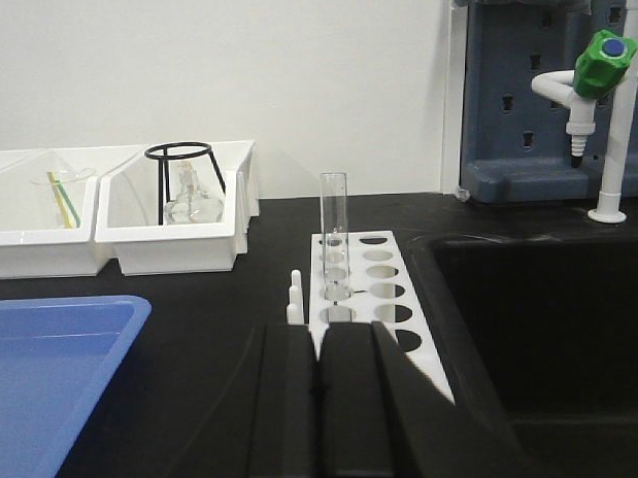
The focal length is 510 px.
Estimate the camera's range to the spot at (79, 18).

74.5 centimetres.

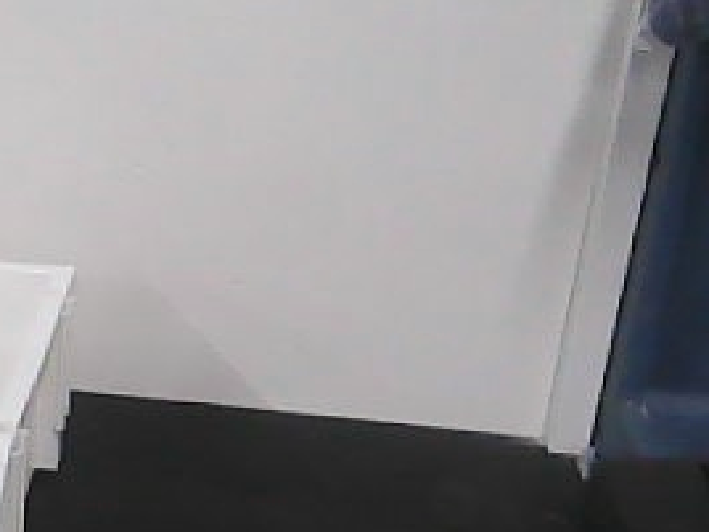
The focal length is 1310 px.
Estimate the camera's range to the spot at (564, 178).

76.5 centimetres.

